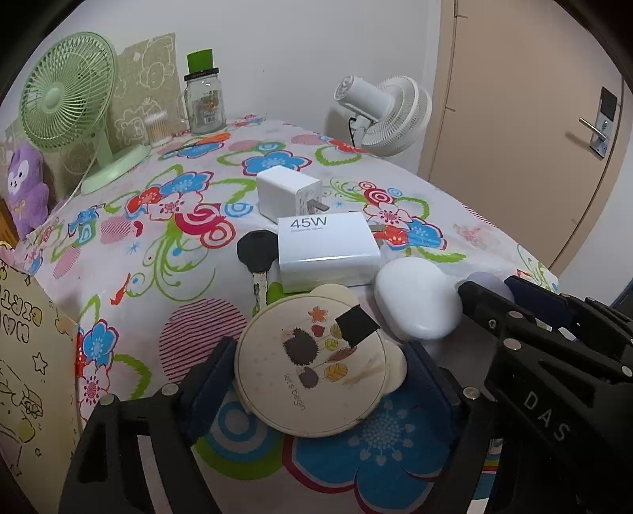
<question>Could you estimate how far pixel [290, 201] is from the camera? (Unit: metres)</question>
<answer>Approx. 0.156 m.</answer>
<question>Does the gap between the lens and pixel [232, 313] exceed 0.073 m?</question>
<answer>Yes.</answer>
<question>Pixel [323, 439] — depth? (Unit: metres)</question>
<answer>Approx. 0.090 m.</answer>
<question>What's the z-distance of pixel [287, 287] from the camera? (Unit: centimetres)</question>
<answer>Approx. 13.5 cm.</answer>
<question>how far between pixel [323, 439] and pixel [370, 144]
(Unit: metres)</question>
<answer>Approx. 0.716 m.</answer>
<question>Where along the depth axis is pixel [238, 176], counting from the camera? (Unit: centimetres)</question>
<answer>Approx. 24.3 cm.</answer>
